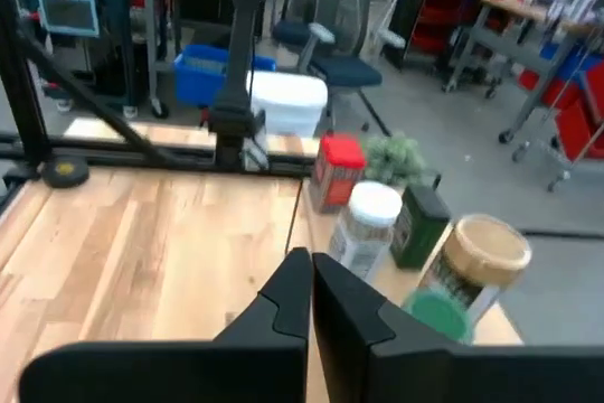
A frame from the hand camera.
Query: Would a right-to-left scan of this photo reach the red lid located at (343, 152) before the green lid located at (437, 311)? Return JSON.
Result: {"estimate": "no"}
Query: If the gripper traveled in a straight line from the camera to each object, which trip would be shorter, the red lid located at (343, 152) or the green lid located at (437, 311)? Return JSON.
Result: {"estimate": "the green lid"}
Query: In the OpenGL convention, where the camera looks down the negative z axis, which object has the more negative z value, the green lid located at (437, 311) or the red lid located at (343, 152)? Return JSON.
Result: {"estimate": "the red lid"}
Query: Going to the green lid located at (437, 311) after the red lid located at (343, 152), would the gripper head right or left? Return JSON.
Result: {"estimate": "right"}
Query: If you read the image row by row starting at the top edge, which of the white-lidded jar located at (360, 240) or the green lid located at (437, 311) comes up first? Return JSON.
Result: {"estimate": "the white-lidded jar"}
